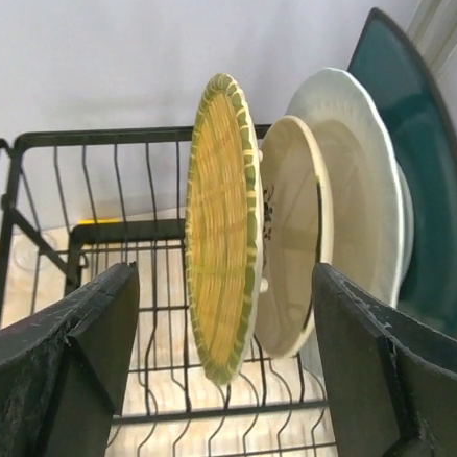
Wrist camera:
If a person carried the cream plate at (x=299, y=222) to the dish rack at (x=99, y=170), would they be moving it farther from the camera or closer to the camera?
Farther

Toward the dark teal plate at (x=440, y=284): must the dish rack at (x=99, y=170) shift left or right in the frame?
Right

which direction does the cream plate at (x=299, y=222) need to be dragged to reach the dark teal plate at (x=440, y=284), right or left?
Right

